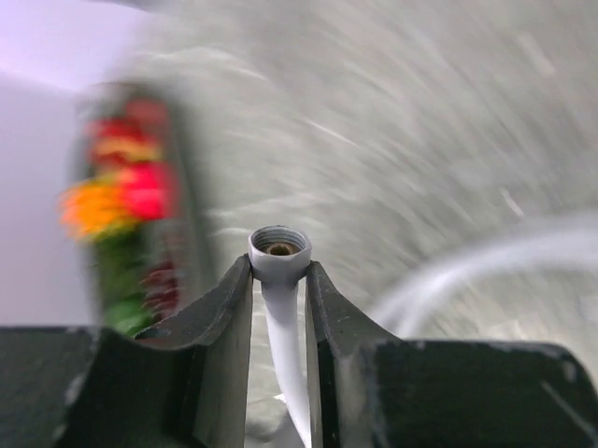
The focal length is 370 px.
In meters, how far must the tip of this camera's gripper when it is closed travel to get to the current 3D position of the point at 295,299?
0.015

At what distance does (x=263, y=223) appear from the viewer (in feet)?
1.360

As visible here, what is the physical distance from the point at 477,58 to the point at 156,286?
16.19 inches

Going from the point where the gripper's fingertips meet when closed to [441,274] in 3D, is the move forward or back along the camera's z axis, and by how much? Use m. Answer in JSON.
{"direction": "forward", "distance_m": 0.145}

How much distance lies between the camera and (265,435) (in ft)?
1.323

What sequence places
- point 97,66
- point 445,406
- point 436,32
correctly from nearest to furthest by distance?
point 445,406
point 436,32
point 97,66

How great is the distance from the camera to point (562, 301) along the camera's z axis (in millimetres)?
246

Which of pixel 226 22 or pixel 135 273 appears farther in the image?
pixel 135 273

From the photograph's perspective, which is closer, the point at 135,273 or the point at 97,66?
the point at 135,273

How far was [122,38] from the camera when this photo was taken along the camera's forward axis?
65.3 cm

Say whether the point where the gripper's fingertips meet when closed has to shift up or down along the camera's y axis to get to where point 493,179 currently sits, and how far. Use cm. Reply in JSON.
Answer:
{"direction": "up", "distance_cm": 5.3}

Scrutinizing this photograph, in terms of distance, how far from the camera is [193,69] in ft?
1.651

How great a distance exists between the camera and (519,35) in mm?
266

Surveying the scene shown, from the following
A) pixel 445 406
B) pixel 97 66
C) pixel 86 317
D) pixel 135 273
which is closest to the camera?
pixel 445 406

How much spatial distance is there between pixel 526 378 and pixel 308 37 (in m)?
0.411

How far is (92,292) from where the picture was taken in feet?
1.794

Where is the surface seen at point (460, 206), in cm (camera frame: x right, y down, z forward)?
(12.8, -1.5, 28.7)

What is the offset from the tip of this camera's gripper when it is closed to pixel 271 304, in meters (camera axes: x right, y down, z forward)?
(-0.005, 0.015, 0.001)

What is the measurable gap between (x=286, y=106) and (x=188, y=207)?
0.172m

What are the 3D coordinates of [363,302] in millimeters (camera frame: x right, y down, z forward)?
(60, 70, 336)

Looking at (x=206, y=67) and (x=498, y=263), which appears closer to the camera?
(x=498, y=263)

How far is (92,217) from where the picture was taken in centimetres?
50.6

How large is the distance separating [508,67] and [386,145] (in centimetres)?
10.7

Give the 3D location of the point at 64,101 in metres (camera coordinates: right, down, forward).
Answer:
(-0.465, -0.250, 0.722)

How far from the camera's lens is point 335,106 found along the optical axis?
1.182ft

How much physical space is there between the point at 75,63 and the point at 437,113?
2.233 ft

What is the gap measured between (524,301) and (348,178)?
6.96 inches
